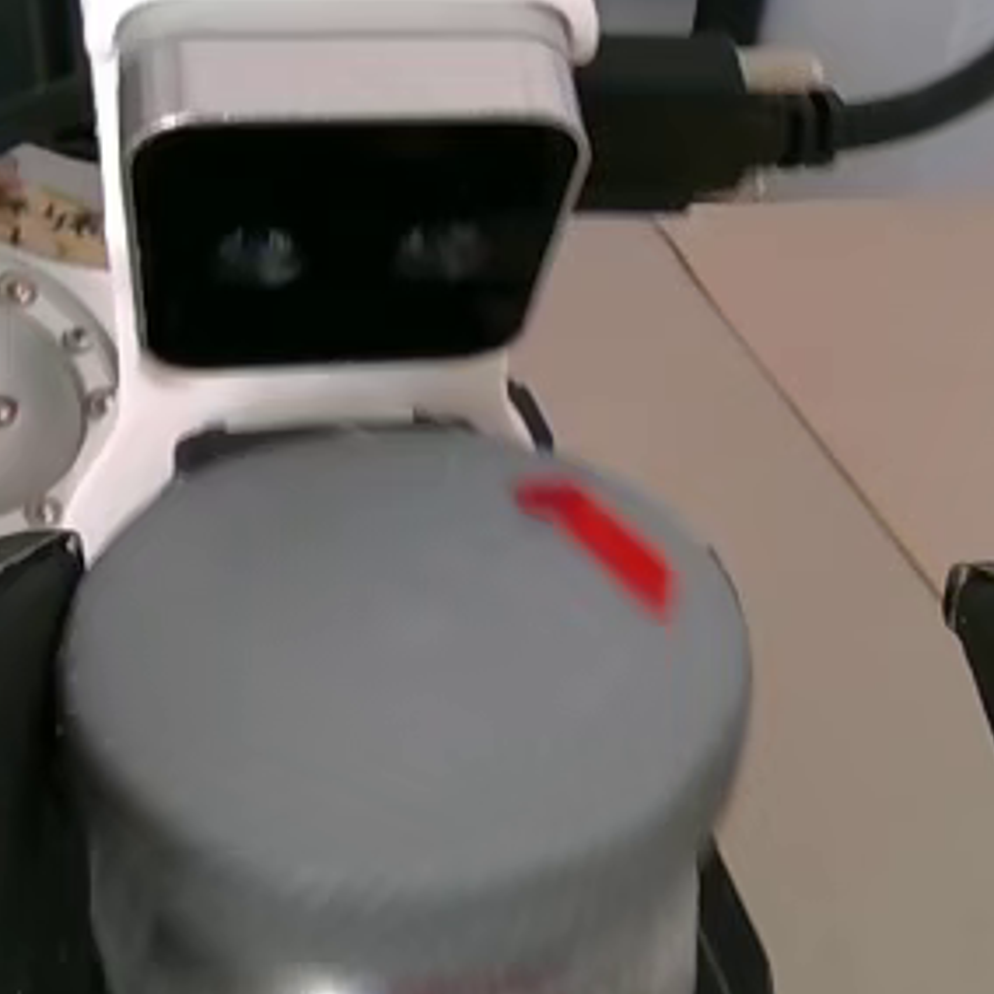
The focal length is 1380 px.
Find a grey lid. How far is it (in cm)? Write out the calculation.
Location: (390, 712)
Edge pixels: (68, 700), (747, 700)
Apparent size = 747 - 68 = 679 px
Actual size: about 4.3 cm
Depth = focal length * actual size / apparent size = 1380 * 4.3 / 679 = 8.7 cm
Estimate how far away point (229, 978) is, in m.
0.081
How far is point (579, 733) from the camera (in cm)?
8.1
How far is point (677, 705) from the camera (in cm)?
8.5
